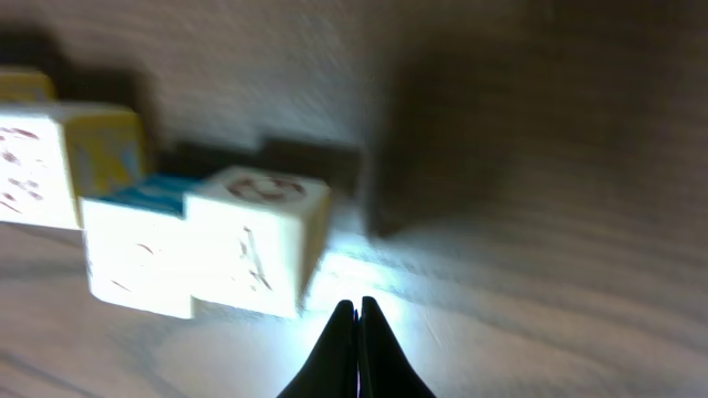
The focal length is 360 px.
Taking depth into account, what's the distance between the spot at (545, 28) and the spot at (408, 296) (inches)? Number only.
3.5

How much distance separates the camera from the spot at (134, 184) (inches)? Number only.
4.3

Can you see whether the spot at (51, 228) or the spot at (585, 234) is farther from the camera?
spot at (51, 228)

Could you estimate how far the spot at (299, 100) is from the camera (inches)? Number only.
4.2

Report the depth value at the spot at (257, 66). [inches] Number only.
4.1

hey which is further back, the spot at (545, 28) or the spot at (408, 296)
spot at (408, 296)

